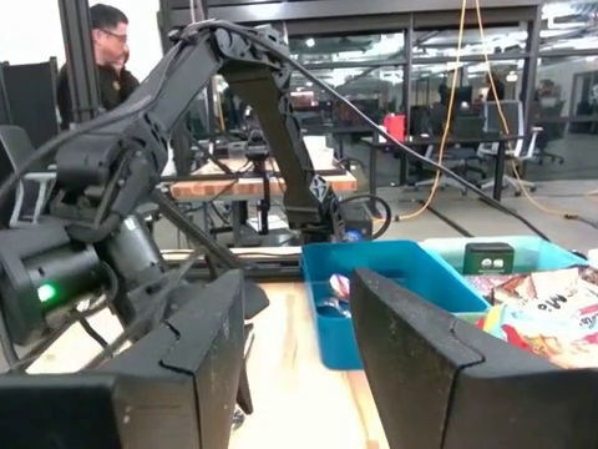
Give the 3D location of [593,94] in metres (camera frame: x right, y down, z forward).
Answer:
(3.103, -1.376, 4.494)

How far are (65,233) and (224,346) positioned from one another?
0.849ft

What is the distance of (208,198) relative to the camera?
1657mm

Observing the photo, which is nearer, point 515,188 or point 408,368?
point 408,368

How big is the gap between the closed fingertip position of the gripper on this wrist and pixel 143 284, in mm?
238

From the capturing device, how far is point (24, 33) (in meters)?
3.19

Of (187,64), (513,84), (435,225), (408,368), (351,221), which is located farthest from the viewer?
(513,84)

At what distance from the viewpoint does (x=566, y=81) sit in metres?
4.45

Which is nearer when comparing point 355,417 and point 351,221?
point 355,417

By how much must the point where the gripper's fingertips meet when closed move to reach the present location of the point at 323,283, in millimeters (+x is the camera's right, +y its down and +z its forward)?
(36, 77, 549)

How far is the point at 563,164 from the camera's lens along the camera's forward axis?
4.69 m

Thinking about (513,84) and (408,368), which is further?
(513,84)

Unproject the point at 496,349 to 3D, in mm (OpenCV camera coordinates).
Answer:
(31, 20, 67)

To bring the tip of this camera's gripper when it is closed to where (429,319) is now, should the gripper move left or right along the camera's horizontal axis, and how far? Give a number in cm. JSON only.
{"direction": "right", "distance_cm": 2.2}

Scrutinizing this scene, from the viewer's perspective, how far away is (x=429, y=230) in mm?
3448

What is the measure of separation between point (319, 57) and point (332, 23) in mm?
344

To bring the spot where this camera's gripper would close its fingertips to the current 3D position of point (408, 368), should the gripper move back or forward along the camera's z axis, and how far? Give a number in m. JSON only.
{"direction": "back", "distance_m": 0.034}

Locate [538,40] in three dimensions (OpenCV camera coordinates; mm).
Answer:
(2452, -1886, 4313)

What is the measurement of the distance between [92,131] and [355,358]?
1.122 ft

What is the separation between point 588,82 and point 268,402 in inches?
210.55

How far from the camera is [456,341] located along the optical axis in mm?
69

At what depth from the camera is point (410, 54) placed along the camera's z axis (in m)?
4.20

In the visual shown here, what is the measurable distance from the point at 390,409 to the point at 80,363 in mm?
485

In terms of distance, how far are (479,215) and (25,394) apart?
4.18 m

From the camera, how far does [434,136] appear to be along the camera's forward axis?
13.504 ft

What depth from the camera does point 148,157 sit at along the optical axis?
1.047ft

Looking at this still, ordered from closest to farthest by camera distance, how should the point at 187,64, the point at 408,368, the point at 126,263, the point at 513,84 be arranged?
the point at 408,368 < the point at 126,263 < the point at 187,64 < the point at 513,84
